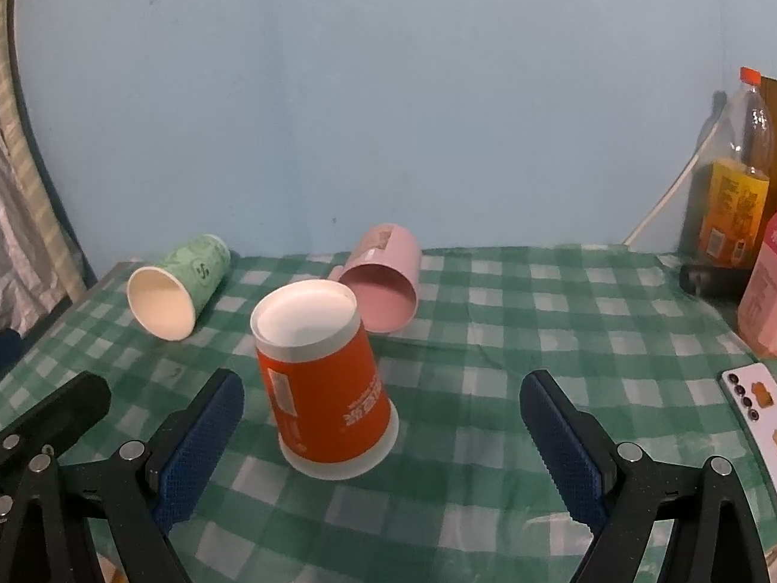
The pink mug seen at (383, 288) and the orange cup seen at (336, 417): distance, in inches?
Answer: 7.3 inches.
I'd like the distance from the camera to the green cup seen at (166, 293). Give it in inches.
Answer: 13.9 inches.
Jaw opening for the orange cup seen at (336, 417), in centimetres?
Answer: 6.1 centimetres.
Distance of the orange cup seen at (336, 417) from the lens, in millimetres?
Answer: 189 millimetres.
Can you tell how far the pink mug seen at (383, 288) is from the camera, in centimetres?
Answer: 36.2 centimetres.
